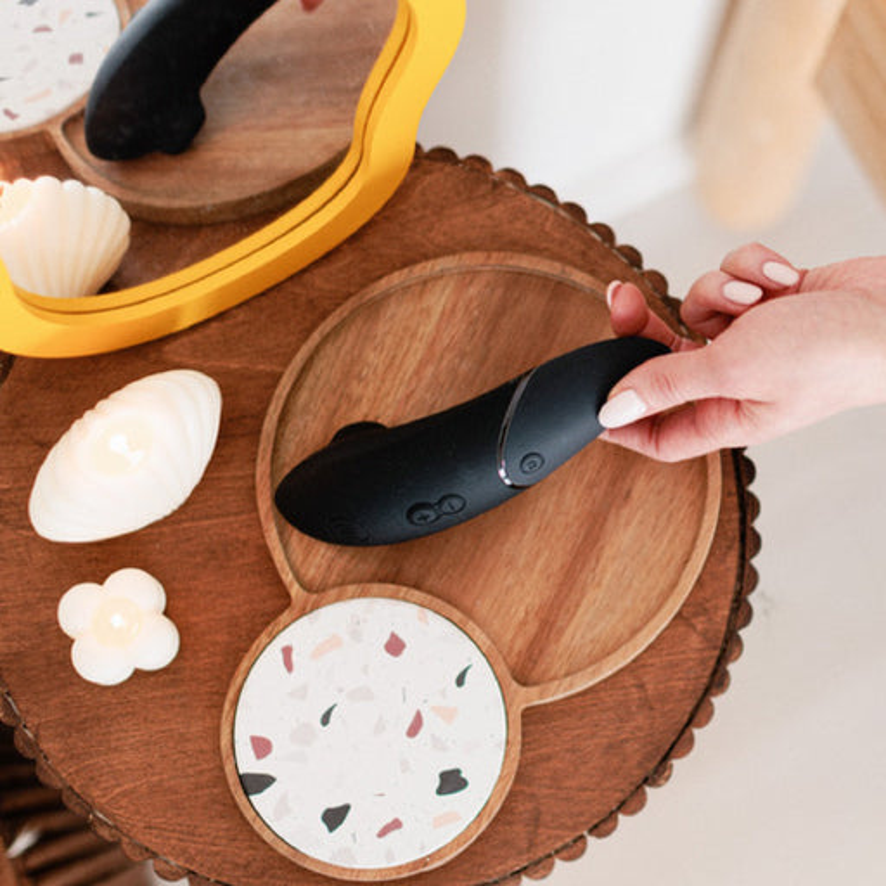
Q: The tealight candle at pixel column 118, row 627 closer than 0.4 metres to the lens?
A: No.
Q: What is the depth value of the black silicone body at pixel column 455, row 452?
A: 0.537 metres.
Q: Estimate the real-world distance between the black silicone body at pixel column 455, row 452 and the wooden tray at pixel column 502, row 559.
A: 0.059 metres.
